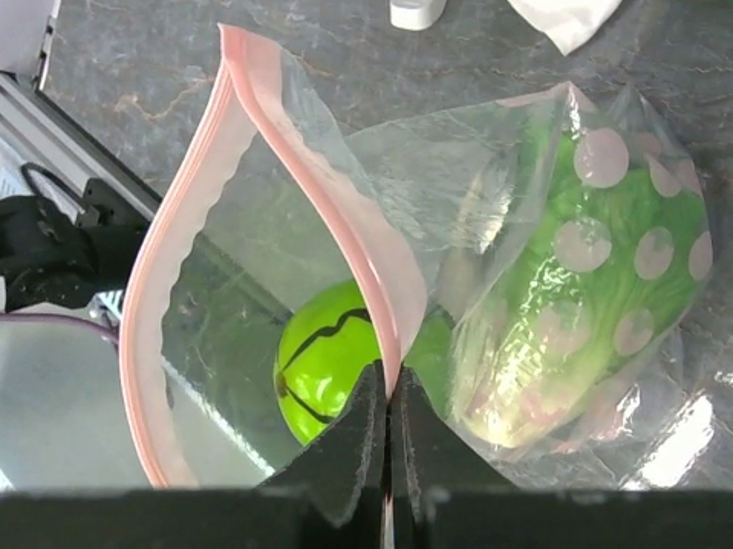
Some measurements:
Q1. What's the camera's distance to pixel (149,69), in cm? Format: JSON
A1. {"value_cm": 57.7}

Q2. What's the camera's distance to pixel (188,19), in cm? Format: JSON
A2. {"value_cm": 54.2}

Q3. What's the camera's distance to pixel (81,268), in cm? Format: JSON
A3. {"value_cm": 50.0}

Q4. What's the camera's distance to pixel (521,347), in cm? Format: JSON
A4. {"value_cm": 25.3}

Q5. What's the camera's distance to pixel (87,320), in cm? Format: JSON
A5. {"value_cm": 66.0}

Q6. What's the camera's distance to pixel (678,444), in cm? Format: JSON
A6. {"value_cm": 35.1}

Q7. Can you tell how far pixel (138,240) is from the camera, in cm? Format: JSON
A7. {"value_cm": 56.8}

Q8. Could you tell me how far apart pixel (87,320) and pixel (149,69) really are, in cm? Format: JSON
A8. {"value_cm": 27.4}

